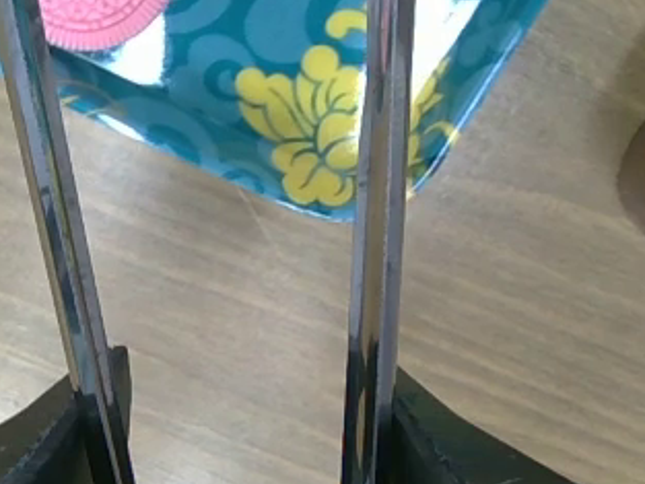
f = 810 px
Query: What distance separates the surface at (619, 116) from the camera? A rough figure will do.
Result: Looks like 0.21 m.
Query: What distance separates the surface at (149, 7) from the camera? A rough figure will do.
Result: Looks like 0.18 m.
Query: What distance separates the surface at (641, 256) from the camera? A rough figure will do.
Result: Looks like 0.23 m.
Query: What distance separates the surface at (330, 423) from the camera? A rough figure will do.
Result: Looks like 0.25 m.
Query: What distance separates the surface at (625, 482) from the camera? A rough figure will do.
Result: Looks like 0.27 m.
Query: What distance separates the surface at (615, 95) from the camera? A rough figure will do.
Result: Looks like 0.21 m.
